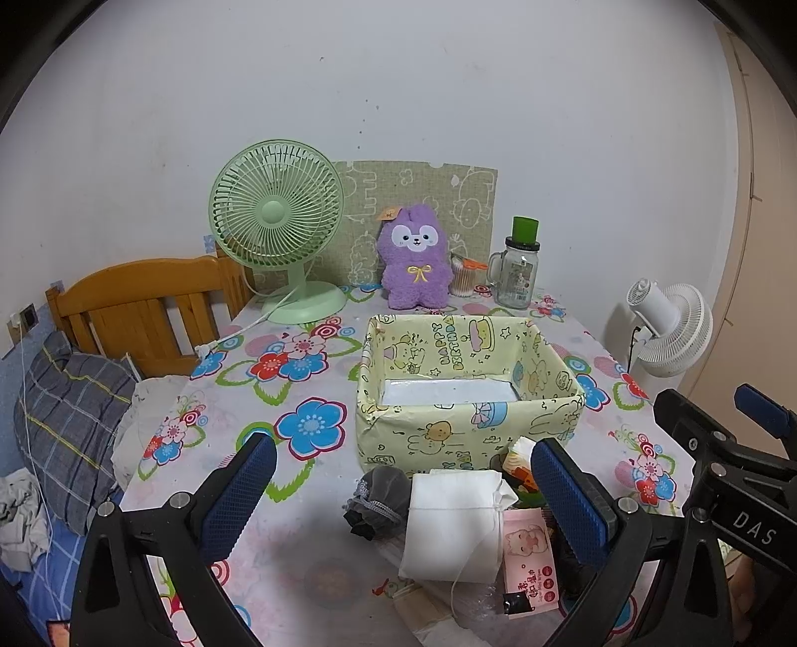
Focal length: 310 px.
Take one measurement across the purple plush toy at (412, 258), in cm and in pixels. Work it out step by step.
Actual size ~ 13.1 cm
Edges: (383, 262), (449, 254)
Apparent size = sqrt((449 - 383)**2 + (262 - 254)**2) = 66 px
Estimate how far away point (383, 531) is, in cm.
21.3
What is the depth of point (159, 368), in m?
0.731
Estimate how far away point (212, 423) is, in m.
0.319
